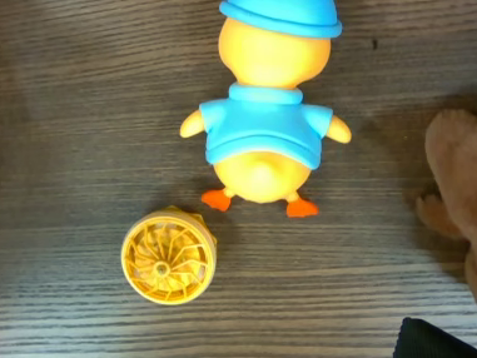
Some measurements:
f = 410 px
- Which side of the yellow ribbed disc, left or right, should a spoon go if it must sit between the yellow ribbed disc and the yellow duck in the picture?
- right
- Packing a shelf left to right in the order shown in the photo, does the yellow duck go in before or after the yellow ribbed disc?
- after
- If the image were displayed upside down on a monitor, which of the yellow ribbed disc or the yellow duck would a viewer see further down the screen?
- the yellow duck
